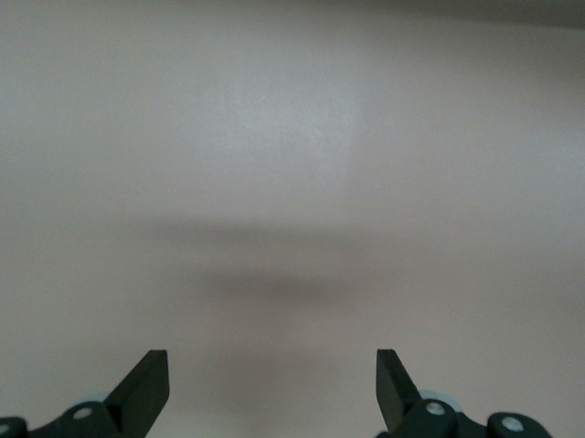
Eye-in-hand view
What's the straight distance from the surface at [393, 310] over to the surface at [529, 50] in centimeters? 42.7
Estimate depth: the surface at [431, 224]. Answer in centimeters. 54.0
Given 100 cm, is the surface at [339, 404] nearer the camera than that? yes
